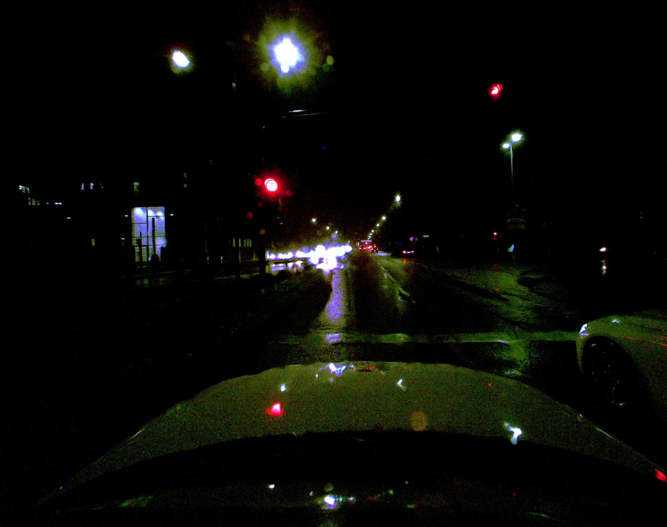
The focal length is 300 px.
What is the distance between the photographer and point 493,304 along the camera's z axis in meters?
7.60

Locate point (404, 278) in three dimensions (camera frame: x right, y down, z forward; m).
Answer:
(3.43, 0.72, 14.18)

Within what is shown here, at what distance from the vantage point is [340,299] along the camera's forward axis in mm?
9075

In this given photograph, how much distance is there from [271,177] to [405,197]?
51.3m

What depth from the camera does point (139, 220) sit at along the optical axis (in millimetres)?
29534

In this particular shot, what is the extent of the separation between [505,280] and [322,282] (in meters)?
7.89

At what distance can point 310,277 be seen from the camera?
13.6m

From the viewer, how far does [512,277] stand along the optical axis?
1350cm

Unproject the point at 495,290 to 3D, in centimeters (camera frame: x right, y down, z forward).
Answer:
(557, 90, 990)

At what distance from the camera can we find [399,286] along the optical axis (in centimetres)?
1179

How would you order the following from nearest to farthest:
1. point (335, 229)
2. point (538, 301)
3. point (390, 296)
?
1. point (538, 301)
2. point (390, 296)
3. point (335, 229)

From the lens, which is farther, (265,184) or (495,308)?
(265,184)

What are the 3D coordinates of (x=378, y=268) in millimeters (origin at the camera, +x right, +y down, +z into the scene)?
(3193, 357, 20679)

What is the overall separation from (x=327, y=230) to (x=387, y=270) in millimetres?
24513

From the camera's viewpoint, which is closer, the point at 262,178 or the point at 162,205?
the point at 262,178

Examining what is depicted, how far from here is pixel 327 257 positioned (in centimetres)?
4554

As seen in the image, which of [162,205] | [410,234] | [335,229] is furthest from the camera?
[410,234]

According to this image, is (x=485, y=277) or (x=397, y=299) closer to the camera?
(x=397, y=299)

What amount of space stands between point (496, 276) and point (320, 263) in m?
9.03

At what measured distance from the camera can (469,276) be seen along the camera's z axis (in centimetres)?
1415

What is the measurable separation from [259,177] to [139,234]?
2503 centimetres

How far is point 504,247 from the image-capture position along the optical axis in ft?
146

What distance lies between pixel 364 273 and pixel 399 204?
43436 millimetres
